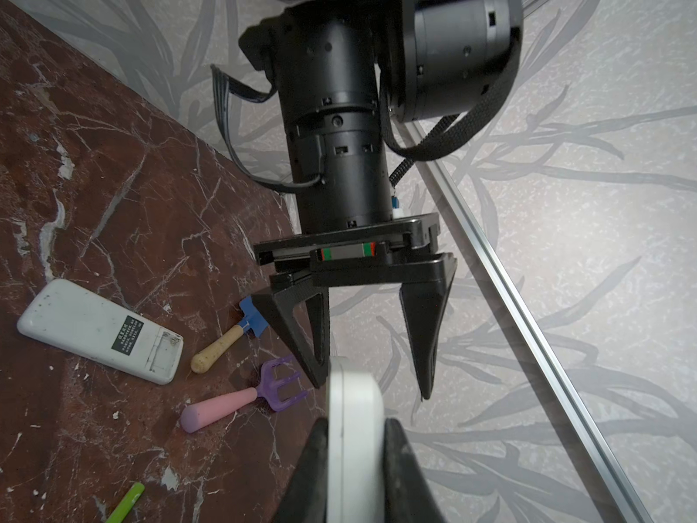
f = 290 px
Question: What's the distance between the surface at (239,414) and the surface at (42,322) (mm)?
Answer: It's about 228 mm.

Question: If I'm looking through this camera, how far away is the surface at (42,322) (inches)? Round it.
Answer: Approximately 10 in.

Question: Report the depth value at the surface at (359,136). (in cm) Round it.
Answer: The surface at (359,136) sits about 15 cm away.

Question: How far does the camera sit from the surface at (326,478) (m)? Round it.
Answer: The camera is 0.07 m from the surface at (326,478).

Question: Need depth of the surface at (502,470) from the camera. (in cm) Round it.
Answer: That's 50 cm.

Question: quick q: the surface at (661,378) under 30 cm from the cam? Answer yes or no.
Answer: no

